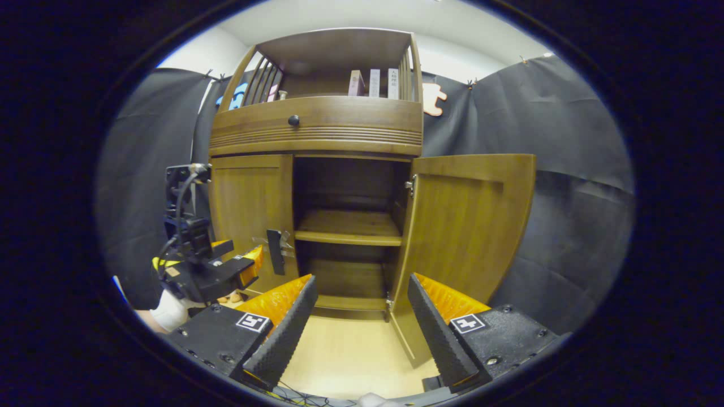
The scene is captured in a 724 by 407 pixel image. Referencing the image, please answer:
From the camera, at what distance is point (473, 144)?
3.382 ft

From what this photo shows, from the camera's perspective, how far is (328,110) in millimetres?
389

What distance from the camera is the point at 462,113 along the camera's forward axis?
98.5cm

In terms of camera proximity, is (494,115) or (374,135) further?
(494,115)

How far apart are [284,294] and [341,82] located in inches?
37.92

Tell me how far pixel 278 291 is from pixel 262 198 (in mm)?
433

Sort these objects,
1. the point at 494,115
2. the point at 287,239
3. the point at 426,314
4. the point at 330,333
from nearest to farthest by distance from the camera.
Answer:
the point at 426,314
the point at 330,333
the point at 287,239
the point at 494,115

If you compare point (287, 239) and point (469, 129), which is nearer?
point (287, 239)

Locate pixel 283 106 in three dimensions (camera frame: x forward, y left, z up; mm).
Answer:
(390, 221, 317)

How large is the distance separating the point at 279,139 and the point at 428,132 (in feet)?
3.05

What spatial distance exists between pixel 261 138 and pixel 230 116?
17.8 cm

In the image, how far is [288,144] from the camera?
0.42 metres

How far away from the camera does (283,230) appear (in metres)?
0.49

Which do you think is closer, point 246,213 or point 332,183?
point 246,213

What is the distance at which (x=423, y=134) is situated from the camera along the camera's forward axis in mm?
1005

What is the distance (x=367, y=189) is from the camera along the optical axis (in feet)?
2.20

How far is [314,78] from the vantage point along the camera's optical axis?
66.5 centimetres

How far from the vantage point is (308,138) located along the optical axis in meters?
0.41

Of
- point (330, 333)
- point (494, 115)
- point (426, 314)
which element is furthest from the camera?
point (494, 115)

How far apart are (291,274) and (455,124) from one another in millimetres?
1339

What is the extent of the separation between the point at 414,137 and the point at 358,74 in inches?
17.84

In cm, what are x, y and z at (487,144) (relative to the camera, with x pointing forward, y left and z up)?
(88.7, -78.8, 45.2)

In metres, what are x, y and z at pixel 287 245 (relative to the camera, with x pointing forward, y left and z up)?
(0.498, 0.229, -0.127)
